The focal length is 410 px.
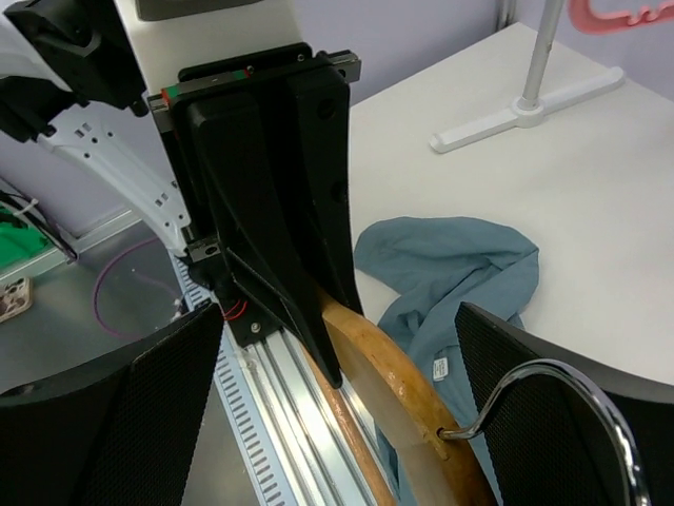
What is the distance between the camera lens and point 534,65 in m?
0.65

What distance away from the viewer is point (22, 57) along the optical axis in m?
0.29

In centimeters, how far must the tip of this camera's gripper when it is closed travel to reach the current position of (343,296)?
2.4

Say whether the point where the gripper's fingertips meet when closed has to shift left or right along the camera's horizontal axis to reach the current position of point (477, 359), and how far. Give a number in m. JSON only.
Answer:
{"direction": "right", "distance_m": 0.044}

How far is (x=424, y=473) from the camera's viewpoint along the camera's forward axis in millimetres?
127

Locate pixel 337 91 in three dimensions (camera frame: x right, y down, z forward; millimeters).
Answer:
(-1, -57, 142)

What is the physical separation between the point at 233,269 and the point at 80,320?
1.999 feet

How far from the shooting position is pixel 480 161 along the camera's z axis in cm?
69.8

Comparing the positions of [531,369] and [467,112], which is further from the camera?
[467,112]

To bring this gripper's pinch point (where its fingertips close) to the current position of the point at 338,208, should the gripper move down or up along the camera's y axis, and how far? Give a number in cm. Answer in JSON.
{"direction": "up", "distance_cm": 3.9}

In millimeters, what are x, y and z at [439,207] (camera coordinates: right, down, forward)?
(158, -81, 662)

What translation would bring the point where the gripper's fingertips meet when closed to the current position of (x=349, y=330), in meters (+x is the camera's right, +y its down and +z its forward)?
(0.005, 0.007, -0.001)

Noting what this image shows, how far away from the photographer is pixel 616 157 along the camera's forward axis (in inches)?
25.65

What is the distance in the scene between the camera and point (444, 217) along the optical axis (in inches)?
25.55

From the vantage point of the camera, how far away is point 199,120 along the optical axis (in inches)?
4.99

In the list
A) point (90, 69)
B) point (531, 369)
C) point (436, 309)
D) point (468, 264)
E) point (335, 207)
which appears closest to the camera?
point (531, 369)

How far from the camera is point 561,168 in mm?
660

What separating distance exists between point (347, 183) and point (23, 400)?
4.83 inches

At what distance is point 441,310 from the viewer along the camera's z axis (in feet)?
1.69

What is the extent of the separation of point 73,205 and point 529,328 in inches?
30.71

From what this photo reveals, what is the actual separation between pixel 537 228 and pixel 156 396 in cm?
61.5

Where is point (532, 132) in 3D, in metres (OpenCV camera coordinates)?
(0.333, -0.218, 0.714)

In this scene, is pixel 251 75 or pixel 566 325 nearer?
pixel 251 75

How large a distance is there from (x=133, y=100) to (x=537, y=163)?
62.4 cm

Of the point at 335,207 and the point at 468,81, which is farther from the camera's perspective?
the point at 468,81

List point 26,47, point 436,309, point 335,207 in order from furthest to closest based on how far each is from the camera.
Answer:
point 436,309, point 26,47, point 335,207

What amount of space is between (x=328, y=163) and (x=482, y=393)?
95 mm
